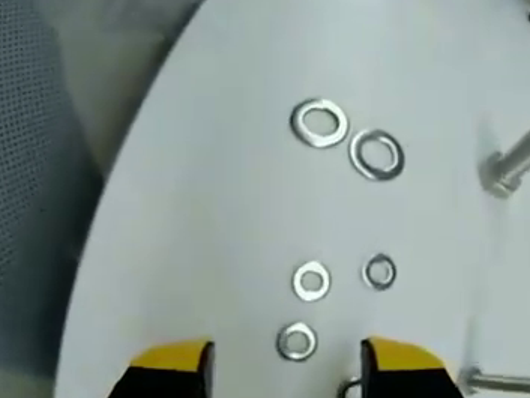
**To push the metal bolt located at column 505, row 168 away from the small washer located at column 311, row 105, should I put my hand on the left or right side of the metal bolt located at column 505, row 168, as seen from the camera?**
left

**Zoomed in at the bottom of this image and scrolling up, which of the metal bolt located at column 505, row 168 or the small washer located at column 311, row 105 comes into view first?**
the metal bolt

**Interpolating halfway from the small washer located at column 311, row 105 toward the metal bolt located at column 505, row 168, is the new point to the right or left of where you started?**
right

